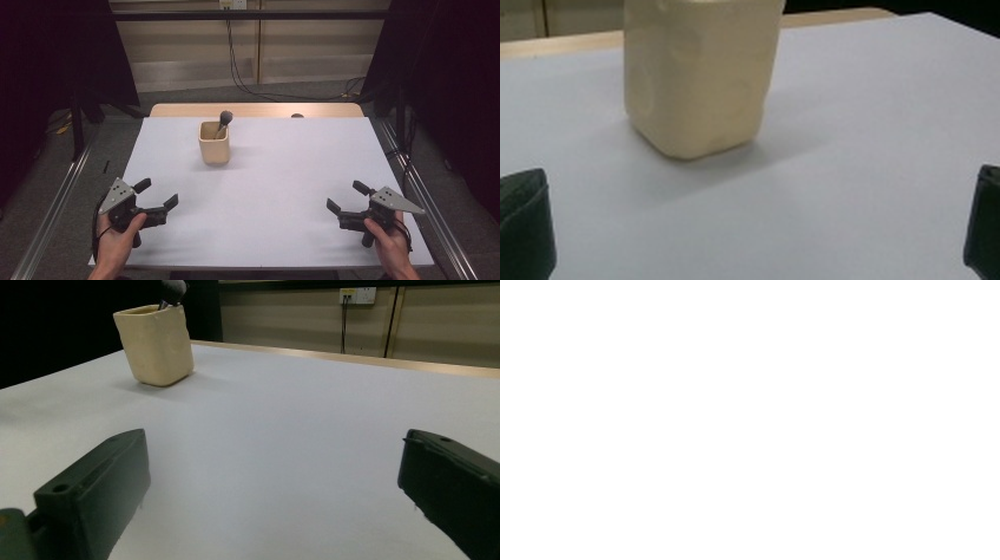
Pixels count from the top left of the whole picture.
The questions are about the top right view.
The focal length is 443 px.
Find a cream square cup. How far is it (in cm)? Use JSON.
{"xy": [704, 57], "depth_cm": 24.9}
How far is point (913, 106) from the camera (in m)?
0.41
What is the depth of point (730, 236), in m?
0.24
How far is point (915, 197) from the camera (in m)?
0.29
